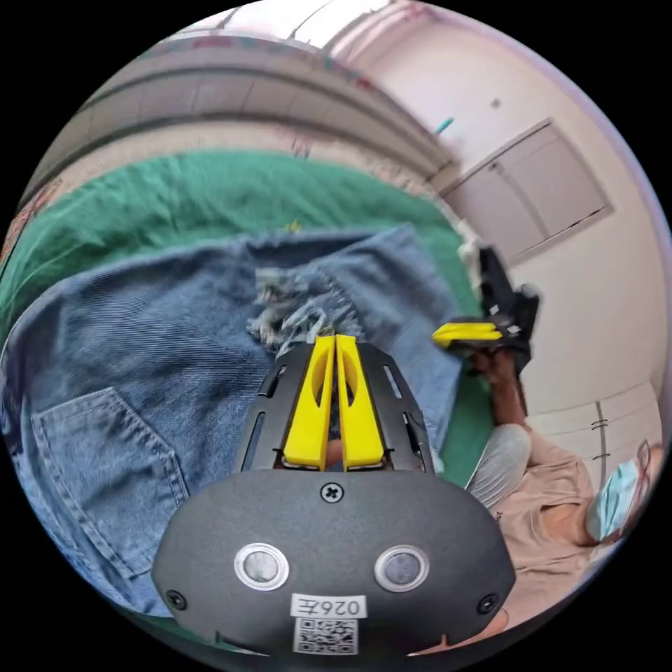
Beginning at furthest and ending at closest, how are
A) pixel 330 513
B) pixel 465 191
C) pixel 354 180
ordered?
pixel 465 191
pixel 354 180
pixel 330 513

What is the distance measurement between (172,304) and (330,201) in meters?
0.37

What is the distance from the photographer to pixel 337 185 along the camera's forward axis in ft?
1.27

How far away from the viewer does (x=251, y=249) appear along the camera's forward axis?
0.20 meters

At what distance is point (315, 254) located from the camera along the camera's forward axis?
0.27 metres

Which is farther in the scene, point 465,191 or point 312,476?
point 465,191

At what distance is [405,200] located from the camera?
599 millimetres

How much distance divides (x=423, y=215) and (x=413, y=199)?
0.10 meters

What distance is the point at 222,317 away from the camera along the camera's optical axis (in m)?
0.17

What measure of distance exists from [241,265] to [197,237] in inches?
3.96

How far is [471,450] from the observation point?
0.38m

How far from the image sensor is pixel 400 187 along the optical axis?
2.084 feet

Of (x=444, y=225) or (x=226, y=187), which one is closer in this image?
(x=226, y=187)

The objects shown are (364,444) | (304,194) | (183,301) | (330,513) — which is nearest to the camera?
(330,513)

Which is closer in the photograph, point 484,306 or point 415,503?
point 415,503

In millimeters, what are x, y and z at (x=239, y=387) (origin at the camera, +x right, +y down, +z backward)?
(-91, 42, -167)

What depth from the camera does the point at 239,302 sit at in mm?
187

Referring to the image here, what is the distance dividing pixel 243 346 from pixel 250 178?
31.1cm

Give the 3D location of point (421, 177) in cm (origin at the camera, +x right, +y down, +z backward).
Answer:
(109.1, -213.2, -186.9)

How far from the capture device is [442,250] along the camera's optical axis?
615 millimetres

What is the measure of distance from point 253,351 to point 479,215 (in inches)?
117.16

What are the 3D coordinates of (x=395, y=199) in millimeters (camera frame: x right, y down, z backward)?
(198, -483, -547)

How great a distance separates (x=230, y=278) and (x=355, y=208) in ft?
1.19
